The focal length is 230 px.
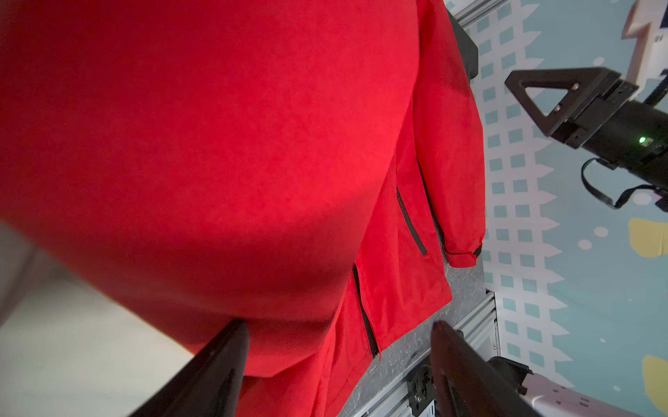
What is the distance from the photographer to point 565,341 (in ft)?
1.82

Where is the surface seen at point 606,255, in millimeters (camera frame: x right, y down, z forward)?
(568, 105, 490)

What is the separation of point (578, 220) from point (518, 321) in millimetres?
287

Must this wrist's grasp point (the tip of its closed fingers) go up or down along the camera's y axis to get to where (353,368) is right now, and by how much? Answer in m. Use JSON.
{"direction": "down", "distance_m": 0.170}

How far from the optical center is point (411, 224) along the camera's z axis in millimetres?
432

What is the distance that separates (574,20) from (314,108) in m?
0.76

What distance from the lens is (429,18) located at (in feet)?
1.13

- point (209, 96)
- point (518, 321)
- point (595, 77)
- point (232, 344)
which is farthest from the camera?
point (518, 321)

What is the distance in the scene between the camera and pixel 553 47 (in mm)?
531

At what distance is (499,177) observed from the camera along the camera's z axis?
63.6 centimetres

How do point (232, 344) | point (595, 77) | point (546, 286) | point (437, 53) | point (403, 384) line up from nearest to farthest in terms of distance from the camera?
point (232, 344) → point (595, 77) → point (437, 53) → point (403, 384) → point (546, 286)

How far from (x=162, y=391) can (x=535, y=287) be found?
0.78 m

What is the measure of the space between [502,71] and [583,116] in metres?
0.48

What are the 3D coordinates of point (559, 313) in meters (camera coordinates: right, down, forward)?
(0.533, 0.249, 0.558)

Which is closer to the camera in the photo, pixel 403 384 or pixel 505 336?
pixel 403 384

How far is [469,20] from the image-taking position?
64.9 cm

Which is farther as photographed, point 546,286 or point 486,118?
point 486,118

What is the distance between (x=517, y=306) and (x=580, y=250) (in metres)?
0.20

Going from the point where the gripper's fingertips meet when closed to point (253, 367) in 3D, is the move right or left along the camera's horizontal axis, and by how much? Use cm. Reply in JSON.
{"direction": "left", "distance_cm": 4.0}

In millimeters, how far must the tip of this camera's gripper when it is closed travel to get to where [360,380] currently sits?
323

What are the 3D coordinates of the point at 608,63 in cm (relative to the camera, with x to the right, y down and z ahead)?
(54.7, -26.4, 46.9)

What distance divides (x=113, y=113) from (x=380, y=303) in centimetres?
37.1

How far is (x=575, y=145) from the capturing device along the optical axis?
247 mm

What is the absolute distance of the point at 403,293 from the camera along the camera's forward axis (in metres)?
0.38

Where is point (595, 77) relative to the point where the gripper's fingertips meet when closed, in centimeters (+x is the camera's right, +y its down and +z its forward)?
(24.5, -16.2, 12.5)

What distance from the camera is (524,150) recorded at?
58.9 cm

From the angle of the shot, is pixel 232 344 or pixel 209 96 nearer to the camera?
pixel 209 96
